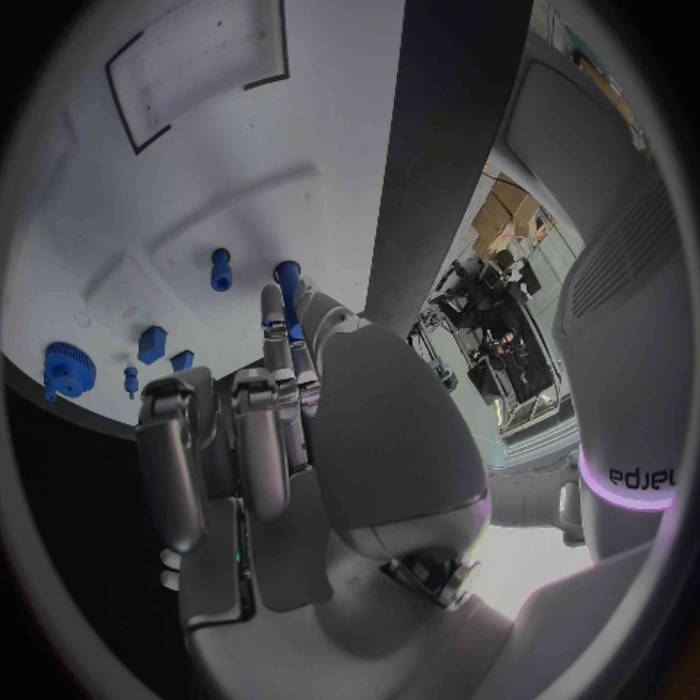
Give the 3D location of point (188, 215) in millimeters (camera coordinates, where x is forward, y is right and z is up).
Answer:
(79, -87, 60)

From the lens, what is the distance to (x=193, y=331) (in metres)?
0.138

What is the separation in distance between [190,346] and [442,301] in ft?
9.436

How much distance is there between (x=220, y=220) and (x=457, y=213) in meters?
0.232

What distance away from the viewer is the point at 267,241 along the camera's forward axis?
0.118 meters

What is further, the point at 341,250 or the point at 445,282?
the point at 445,282

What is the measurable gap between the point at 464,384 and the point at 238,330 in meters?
3.273

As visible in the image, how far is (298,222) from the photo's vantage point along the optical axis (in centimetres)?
11.9

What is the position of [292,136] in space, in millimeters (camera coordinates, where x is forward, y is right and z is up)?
(77, -27, 89)

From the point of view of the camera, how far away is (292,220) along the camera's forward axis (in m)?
0.116

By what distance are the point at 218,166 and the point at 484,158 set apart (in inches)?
8.95

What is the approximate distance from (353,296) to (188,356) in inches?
6.95

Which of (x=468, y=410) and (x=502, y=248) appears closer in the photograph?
(x=502, y=248)

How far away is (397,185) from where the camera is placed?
0.133 meters

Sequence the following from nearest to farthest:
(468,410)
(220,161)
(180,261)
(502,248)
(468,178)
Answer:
(220,161) → (180,261) → (468,178) → (502,248) → (468,410)

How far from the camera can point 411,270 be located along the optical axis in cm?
23.8

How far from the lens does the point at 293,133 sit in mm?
76

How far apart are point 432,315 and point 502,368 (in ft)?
3.916

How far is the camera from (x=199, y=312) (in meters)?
0.128

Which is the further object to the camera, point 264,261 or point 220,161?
point 264,261

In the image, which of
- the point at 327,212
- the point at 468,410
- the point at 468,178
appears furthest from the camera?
the point at 468,410

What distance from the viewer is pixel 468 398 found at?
8.814ft

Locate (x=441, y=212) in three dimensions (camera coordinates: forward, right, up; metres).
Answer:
(0.174, 0.102, 0.116)
